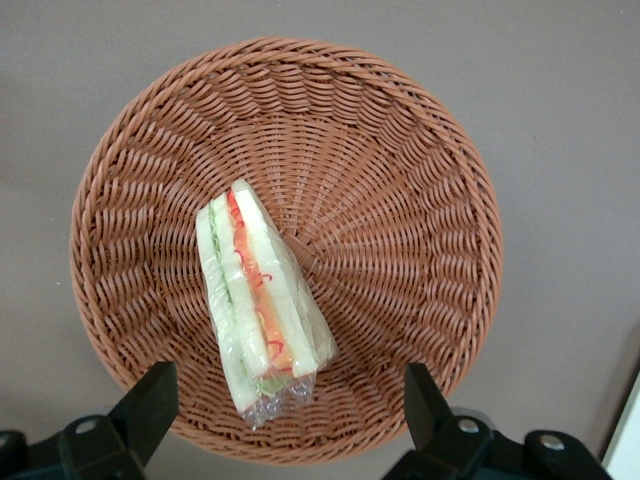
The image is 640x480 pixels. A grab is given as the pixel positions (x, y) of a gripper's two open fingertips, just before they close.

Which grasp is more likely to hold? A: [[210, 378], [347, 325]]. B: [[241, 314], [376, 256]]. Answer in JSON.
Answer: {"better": "A", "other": "finger_hits_object"}

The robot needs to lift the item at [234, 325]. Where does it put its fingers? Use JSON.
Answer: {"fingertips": [[215, 368], [335, 323]]}

